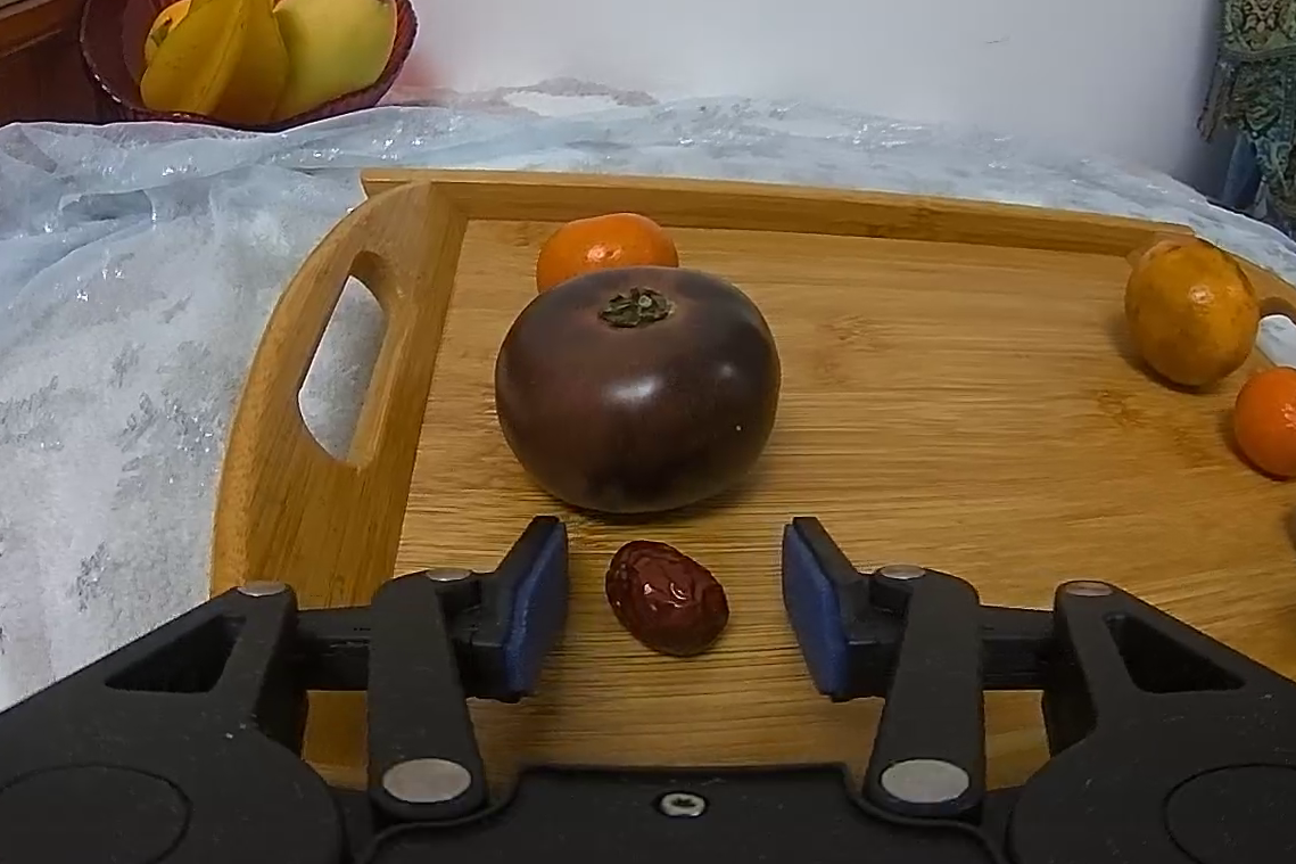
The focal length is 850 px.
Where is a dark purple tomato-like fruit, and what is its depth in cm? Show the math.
Pixel: (637, 389)
Edges: (495, 391), (779, 391)
Size in the image = 779 - 495 = 284 px
Real size ~ 6.3 cm
Depth = focal length * real size / size in the image = 850 * 6.3 / 284 = 18.9 cm
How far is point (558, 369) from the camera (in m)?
0.176
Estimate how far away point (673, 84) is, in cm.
64.8
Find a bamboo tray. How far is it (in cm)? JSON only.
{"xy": [971, 433], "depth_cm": 23.3}
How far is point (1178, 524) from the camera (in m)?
0.203
